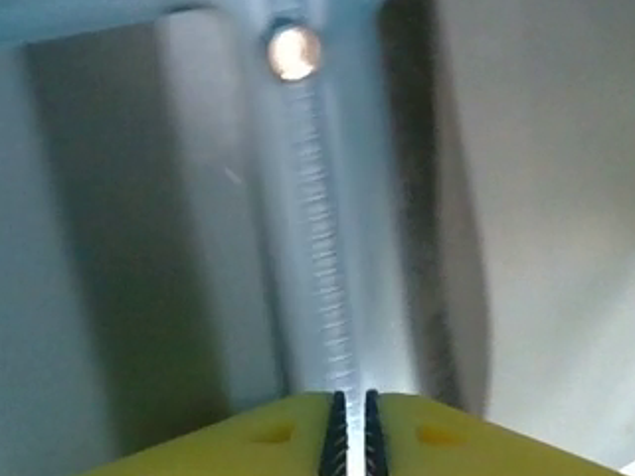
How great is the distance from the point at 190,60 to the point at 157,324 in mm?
28

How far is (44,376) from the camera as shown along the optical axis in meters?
0.08

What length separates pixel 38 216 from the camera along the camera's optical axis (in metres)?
0.07

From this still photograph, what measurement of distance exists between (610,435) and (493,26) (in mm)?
77

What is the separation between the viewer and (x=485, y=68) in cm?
8.9

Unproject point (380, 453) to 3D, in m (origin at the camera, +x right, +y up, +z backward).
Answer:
(0.006, -0.021, -0.077)

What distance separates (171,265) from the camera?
3.22 inches

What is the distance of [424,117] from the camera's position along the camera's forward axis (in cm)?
8.8

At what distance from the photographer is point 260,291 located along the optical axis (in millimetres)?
87

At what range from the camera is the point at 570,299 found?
0.363 feet

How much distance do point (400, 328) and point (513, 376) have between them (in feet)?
0.08

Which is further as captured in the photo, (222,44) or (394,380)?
(394,380)

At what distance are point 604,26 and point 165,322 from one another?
0.214 ft

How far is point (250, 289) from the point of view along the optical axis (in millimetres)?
87

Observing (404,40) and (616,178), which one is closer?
(404,40)

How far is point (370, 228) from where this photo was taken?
0.09 m

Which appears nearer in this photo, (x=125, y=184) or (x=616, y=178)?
(x=125, y=184)

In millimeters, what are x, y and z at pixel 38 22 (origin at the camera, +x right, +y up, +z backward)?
(-26, 20, -70)

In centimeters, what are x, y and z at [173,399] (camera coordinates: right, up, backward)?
(-1.6, -1.8, -8.8)
